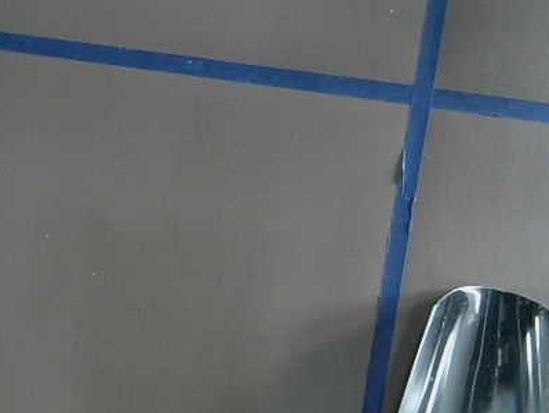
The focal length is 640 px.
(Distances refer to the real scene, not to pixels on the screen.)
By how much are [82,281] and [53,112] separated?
0.302 ft

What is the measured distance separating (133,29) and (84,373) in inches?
7.32

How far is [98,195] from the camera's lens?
0.340 meters

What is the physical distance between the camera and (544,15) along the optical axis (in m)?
0.336

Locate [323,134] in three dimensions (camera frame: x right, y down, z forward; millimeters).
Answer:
(25, -37, 337)

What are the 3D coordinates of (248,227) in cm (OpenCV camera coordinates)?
(-1.4, 1.1, 33.6)

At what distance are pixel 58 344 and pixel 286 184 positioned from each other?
5.91 inches

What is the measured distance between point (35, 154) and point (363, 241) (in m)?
0.182

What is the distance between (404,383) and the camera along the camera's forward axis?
32.9 cm

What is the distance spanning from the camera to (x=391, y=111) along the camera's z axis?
13.24 inches

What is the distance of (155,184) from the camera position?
0.339 m

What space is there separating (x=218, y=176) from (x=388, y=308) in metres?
0.113

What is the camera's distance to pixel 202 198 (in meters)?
0.338

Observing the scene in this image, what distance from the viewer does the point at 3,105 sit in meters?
0.345

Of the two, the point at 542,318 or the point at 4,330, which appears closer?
the point at 542,318

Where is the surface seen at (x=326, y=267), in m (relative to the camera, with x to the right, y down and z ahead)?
(0.027, 0.032, 0.333)

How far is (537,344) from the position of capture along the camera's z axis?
1.025 ft

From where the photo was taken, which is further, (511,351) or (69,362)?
(69,362)

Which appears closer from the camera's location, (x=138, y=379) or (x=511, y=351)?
(x=511, y=351)

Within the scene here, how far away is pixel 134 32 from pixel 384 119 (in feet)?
0.459

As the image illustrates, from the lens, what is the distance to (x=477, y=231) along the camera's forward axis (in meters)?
0.332
